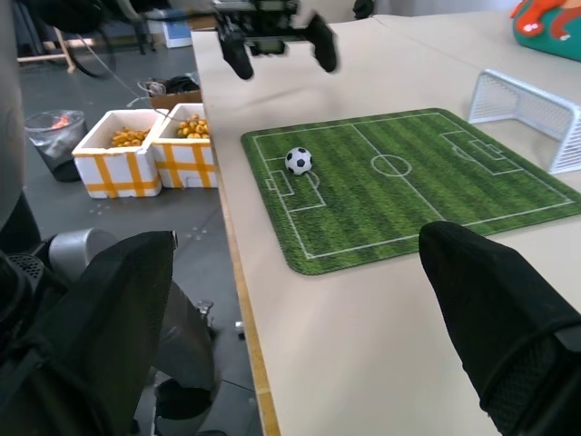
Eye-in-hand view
Q1. Estimate the soccer ball at (300, 159)'s real width, not how big it looks in the image. Answer in centimeters. Digits only.
A1. 2.2

